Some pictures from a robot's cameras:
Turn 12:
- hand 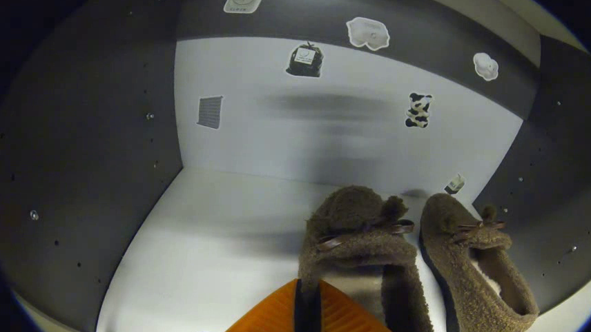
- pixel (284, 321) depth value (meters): 0.075
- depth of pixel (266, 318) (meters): 0.077
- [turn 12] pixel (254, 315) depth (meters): 0.079
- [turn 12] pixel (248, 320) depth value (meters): 0.074
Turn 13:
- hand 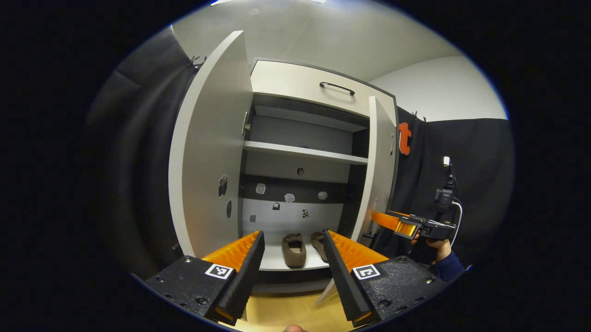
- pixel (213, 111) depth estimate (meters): 0.132
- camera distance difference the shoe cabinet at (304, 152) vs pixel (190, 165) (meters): 0.285
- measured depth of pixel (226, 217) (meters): 0.233
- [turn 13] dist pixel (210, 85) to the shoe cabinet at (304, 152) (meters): 0.305
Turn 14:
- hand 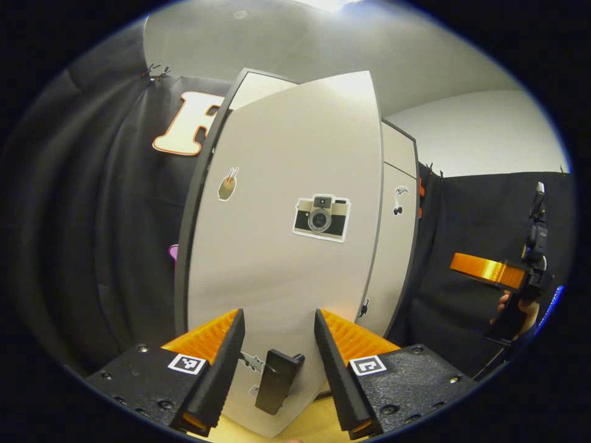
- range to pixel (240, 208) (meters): 0.212
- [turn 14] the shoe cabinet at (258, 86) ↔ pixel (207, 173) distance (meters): 0.232
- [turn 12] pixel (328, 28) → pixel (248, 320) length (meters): 0.249
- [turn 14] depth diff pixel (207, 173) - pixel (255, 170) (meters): 0.051
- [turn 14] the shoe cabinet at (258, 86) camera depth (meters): 0.300
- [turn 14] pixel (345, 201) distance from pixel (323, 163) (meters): 0.047
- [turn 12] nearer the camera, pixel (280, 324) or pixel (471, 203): pixel (280, 324)
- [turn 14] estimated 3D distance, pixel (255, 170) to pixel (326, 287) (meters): 0.157
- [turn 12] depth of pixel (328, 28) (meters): 0.168
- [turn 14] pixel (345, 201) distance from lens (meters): 0.152
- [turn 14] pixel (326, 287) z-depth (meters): 0.146
